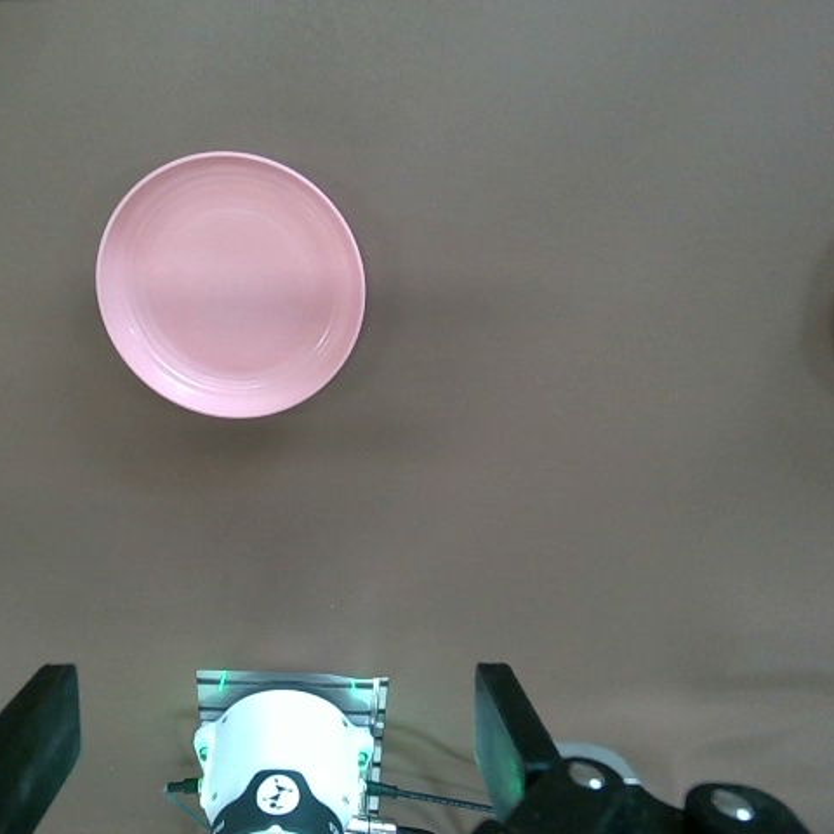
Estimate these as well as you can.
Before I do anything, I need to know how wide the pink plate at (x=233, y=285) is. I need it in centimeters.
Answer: approximately 19.8 cm
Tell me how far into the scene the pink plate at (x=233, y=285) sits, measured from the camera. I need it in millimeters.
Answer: approximately 518 mm
